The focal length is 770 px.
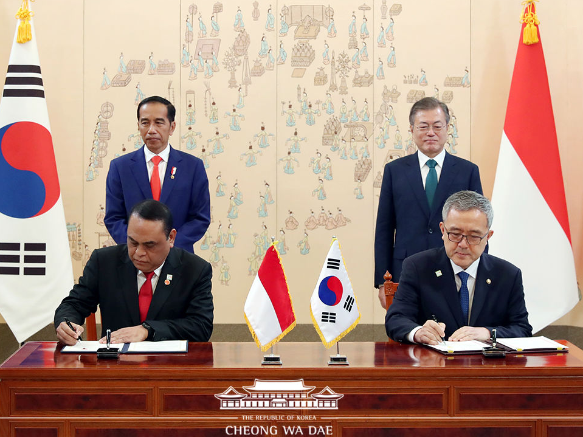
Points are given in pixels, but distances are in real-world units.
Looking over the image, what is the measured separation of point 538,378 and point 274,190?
311 cm

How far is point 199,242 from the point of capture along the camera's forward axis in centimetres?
535

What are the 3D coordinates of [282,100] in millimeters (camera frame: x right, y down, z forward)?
(-64, -818, 5355)

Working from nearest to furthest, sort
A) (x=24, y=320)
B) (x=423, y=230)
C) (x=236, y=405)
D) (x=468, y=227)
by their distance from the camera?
(x=236, y=405) < (x=468, y=227) < (x=423, y=230) < (x=24, y=320)

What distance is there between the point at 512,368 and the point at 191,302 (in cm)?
128

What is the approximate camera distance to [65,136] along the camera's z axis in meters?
5.32

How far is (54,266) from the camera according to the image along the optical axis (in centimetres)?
488

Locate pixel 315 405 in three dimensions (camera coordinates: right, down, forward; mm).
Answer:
(76, 583, 2416)

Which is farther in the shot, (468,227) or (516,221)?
(516,221)

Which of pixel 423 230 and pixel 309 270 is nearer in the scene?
pixel 423 230

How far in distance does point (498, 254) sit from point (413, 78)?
1.35 m

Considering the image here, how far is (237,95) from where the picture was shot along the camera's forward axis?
5.34 meters

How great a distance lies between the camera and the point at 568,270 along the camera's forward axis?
16.2 feet

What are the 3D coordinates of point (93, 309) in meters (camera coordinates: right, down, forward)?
(-0.83, 0.38, 3.23)

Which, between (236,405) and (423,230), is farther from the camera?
(423,230)

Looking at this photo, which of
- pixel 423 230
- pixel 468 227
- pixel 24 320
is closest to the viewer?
pixel 468 227

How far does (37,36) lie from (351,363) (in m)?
3.77

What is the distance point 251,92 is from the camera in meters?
5.35

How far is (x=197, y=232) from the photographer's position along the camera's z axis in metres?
4.06

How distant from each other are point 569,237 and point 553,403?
2738 mm

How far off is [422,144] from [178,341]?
1.76 metres

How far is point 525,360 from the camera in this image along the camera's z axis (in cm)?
262

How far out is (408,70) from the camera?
5.35 metres
